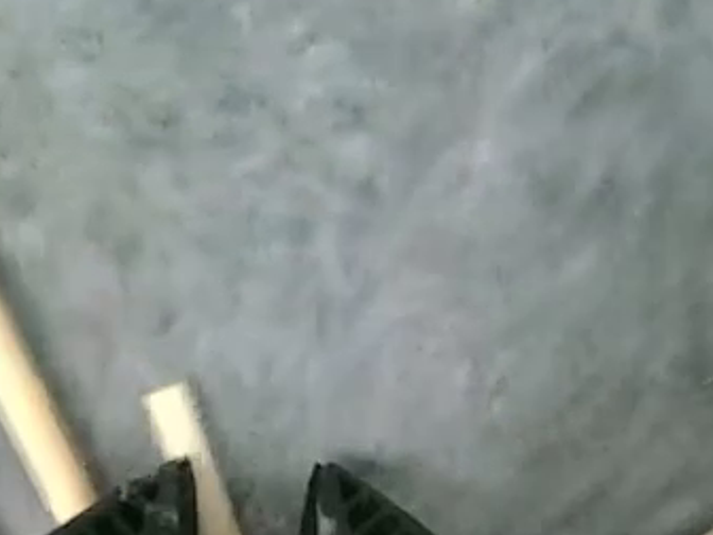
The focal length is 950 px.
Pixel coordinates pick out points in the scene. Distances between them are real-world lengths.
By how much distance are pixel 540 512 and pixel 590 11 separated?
0.221 ft

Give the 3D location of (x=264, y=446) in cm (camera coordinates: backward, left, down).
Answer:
(-12.7, 1.2, 2.4)

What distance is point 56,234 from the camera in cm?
11.8

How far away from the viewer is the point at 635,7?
0.424 ft

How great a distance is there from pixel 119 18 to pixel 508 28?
0.05 meters

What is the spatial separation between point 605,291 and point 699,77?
0.03 metres

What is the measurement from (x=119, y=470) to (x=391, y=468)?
0.121 feet

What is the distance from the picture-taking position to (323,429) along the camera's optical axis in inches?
5.04

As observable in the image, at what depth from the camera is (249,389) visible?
0.411 ft

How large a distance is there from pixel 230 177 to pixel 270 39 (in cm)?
1.8

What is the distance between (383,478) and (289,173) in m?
0.04

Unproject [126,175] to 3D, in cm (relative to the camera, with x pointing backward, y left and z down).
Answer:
(-11.9, 2.9, -1.2)

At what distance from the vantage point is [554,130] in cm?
12.9

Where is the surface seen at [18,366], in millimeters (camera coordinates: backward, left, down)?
(-117, 43, 12)

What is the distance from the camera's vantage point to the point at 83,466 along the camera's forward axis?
122 mm

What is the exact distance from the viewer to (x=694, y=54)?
0.13 m

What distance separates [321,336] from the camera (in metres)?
0.13

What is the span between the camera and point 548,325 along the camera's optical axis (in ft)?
0.43
